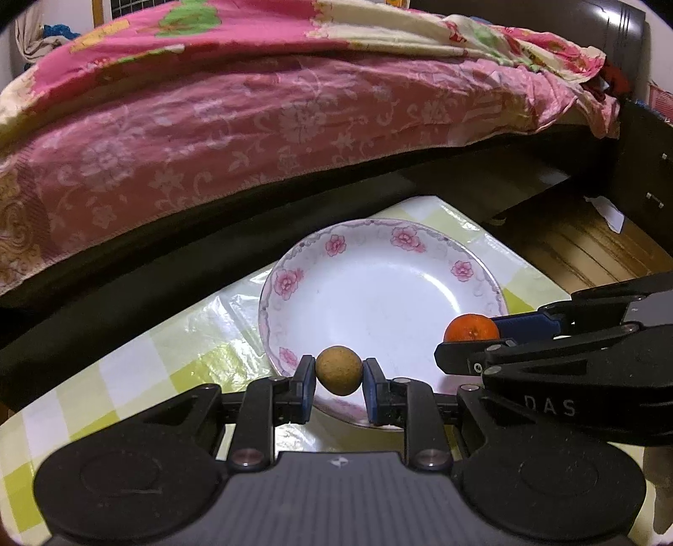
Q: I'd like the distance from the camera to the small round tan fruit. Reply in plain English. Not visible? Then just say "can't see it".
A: Roughly 139 millimeters from the viewpoint.
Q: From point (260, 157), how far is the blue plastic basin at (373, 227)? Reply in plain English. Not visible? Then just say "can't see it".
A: can't see it
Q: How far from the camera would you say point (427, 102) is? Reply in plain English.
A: Point (427, 102) sits about 293 millimeters away.
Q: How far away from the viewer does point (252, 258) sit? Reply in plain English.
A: 284 millimeters.
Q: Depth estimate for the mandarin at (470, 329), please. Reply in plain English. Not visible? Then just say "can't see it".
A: That's 167 millimeters.
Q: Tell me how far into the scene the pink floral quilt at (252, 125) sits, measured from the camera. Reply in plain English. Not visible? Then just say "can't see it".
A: The depth is 220 millimeters.
